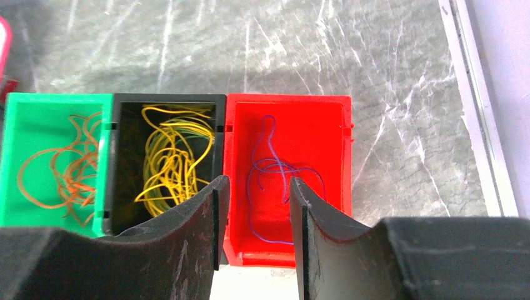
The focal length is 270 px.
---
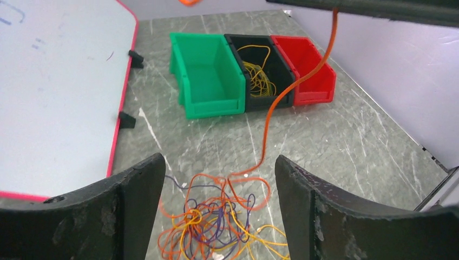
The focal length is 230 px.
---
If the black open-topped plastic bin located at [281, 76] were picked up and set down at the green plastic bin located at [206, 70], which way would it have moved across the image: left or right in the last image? Left.
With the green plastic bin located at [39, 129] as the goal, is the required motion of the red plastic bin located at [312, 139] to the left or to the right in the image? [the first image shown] Left.
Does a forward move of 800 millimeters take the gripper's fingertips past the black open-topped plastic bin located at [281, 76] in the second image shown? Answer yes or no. Yes.
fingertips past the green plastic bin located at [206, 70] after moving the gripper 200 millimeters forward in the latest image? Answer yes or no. No.
